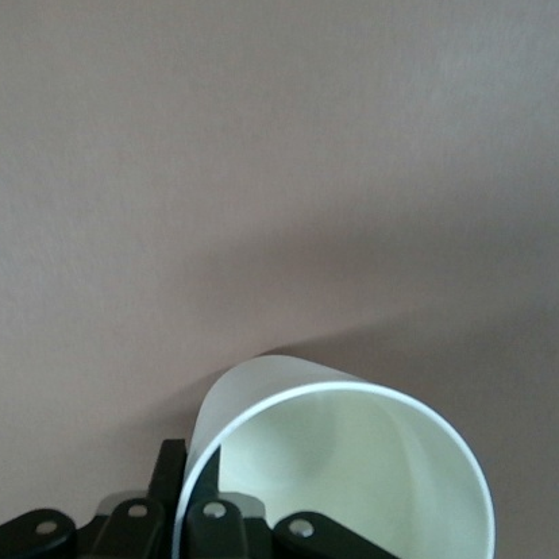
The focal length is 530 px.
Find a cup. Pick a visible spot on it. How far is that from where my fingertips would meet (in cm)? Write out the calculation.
Where the fingertips would meet: pixel (188, 490), depth: about 16.4 cm
Cup: pixel (312, 438), depth: about 20.3 cm
Forward = object depth - fingertip depth = 20.3 - 16.4 = 3.9 cm
Right of the fingertips: about 4.6 cm
Down from the fingertips: about -0.5 cm
Straight-line distance = sqrt(forward^2 + right^2 + down^2) = sqrt(3.9^2 + 4.6^2 + (-0.5)^2) = 6.1 cm
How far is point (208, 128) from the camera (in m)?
0.204
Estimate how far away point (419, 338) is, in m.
0.208
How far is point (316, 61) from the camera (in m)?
0.201
